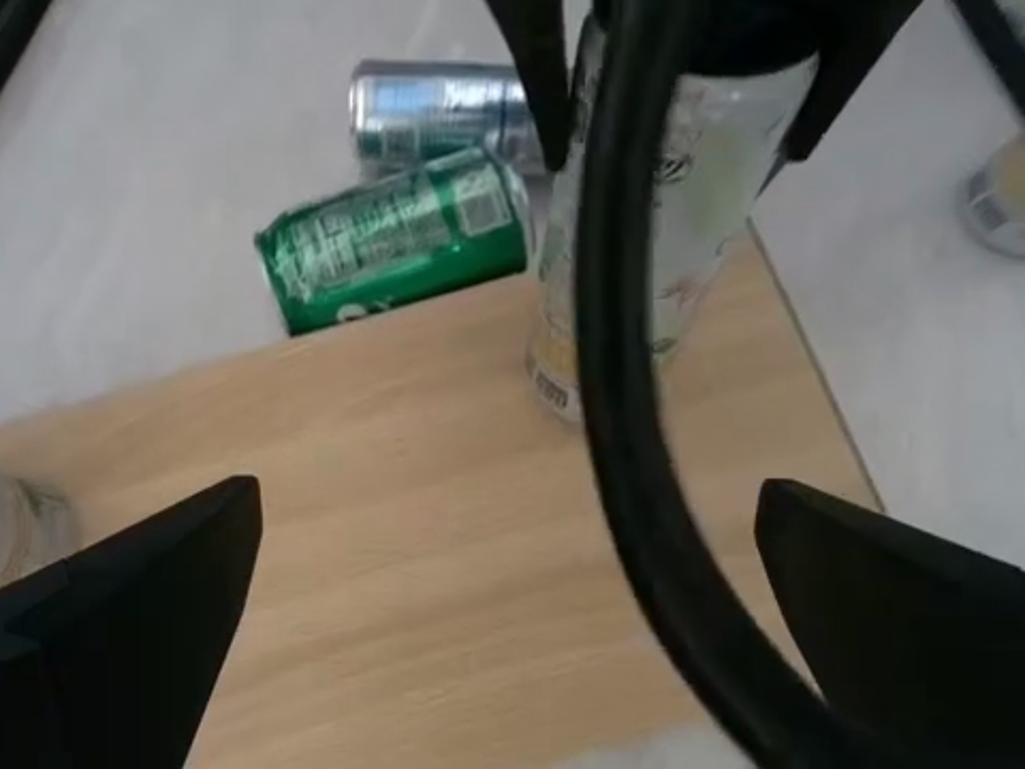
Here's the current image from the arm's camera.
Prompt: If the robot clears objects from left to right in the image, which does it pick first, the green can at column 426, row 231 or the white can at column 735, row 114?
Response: the green can

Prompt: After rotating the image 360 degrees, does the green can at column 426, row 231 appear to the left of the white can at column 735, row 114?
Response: yes

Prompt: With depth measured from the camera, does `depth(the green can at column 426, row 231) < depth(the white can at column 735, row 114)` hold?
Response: no

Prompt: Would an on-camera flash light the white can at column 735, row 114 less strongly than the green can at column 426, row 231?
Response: no

